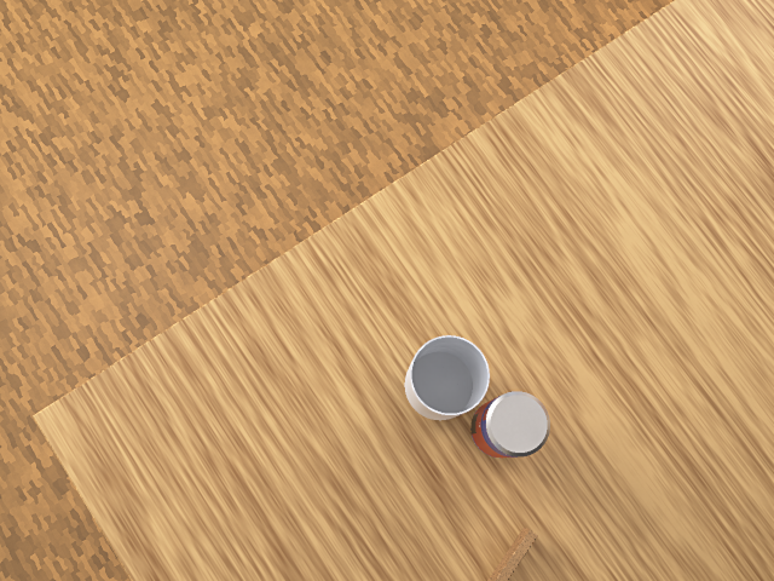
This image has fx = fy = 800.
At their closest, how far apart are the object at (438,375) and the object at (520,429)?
around 1.0 centimetres

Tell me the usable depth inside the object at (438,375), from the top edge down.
around 10.8 centimetres

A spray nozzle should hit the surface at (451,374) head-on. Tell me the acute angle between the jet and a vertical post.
around 0°

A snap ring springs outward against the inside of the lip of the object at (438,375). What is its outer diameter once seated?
around 7.9 centimetres

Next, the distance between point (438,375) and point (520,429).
around 15.3 centimetres

